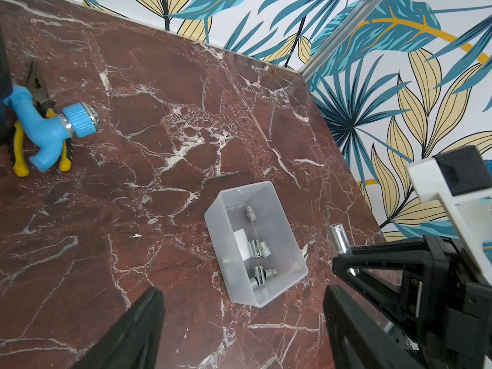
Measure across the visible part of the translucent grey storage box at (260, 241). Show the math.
True size ≈ 12.3 cm
Endpoints: (216, 257), (292, 231)
Apparent size = √((292 − 216)² + (257 − 231)²) = 80 px
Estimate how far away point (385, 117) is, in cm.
68.9
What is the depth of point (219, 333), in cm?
30.1
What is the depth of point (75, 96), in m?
0.33
